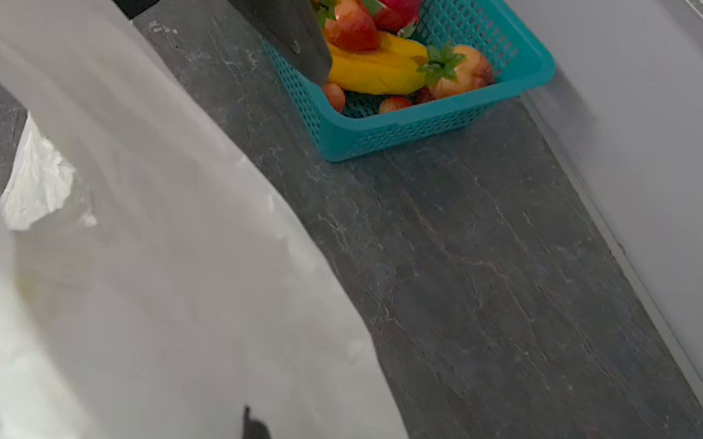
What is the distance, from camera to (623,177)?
2.144 feet

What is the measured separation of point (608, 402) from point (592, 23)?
0.359 m

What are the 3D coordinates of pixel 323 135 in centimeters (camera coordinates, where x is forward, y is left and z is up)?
(55.4, 3.1, 7.9)

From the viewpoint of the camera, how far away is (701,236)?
594 mm

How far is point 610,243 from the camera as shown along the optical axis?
66.4 cm

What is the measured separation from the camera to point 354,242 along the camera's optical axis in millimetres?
561

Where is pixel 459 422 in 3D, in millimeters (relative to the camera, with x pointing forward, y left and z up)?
(511, -79, -150)

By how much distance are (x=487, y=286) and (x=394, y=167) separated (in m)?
0.140

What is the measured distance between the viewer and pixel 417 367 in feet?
1.715

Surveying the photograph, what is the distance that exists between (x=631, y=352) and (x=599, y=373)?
0.137ft

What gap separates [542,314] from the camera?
0.584 m

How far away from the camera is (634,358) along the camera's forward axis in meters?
0.590

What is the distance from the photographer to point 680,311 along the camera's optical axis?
0.623 m

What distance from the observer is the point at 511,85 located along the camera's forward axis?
0.569 meters

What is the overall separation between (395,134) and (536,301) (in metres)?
0.193

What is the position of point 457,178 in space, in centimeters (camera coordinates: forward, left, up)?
(63.5, -10.6, 4.5)
